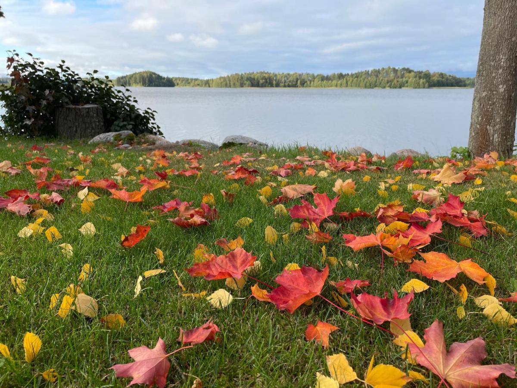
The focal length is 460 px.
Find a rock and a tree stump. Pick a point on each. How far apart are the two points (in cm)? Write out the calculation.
Rock: at (241, 142), depth ≈ 437.8 cm
Tree stump: at (79, 121), depth ≈ 460.5 cm
Difference across the image ≈ 163.6 cm
Depth difference = 460.5 - 437.8 = 22.7 cm
Total distance = √(difference across the image² + depth difference²) = √(163.6² + 22.7²) = 165.2 cm
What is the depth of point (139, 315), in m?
1.58
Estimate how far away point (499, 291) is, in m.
1.66
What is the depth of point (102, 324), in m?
1.56
